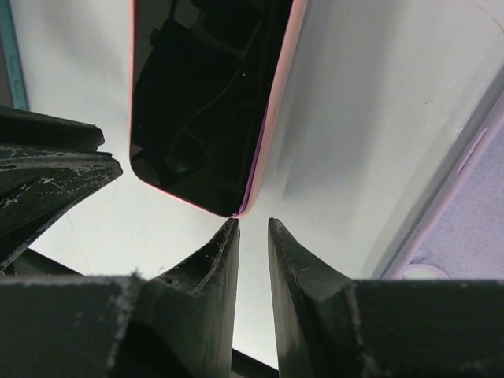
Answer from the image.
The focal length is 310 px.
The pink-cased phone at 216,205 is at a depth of 0.159 m.
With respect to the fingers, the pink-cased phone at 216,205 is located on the left.
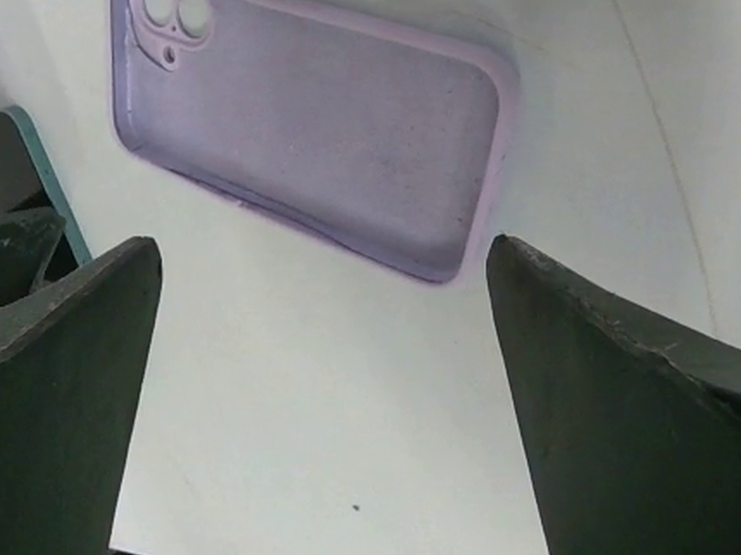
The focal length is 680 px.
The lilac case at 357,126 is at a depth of 0.213 m.
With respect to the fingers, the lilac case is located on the right.
